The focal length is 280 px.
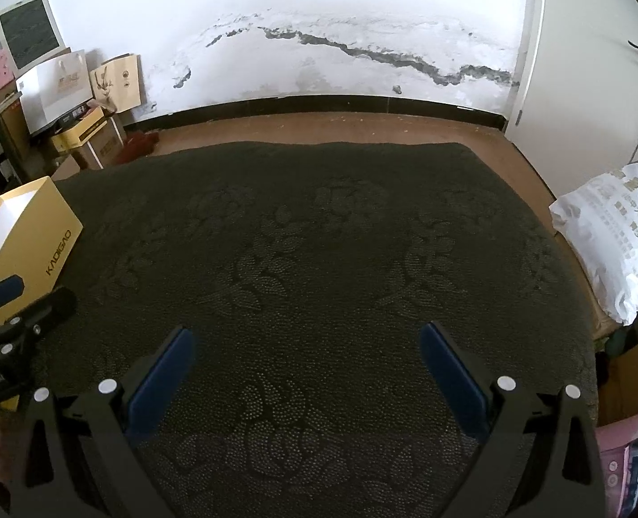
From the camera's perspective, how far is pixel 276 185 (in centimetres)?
33.6

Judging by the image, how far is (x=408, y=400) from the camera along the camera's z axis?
18.8 cm

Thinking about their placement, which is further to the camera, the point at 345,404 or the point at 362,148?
the point at 362,148

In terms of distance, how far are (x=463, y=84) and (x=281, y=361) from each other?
1718 mm

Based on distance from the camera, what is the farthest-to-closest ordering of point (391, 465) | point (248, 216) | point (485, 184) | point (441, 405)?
1. point (485, 184)
2. point (248, 216)
3. point (441, 405)
4. point (391, 465)

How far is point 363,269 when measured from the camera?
0.261 m

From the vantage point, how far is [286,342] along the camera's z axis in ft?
0.721

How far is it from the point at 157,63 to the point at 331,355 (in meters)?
1.747

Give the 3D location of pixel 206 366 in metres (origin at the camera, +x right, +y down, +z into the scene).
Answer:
(-0.094, 0.092, 0.205)

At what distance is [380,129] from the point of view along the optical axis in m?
1.292

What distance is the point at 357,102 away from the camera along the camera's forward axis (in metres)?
1.363

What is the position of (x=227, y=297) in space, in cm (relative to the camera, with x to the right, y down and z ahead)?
(-8.5, 3.6, 24.5)

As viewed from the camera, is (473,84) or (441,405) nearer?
(441,405)

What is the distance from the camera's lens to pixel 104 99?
1.027 meters

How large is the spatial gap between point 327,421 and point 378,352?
70 millimetres

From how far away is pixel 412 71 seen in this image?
3.894ft

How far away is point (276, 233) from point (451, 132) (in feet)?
4.817

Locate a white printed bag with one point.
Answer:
(615, 234)
